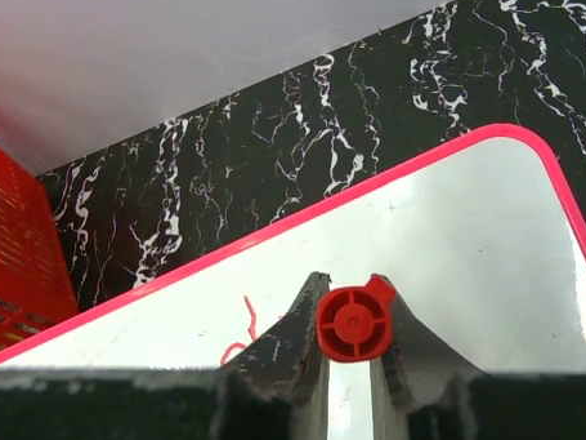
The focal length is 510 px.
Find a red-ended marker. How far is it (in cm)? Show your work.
Pixel: (352, 321)
Endpoints: (316, 318), (390, 318)
Span in the image = 390 − 316 = 74 px
Real span ≈ 1.4 cm
Depth = focal length × real span / span in the image = 510 × 1.4 / 74 = 9.6 cm
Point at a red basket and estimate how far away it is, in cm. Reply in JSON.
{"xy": [7, 284], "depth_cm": 45.1}
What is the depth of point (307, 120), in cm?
55.8
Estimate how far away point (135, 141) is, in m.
0.67
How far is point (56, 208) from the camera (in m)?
0.66
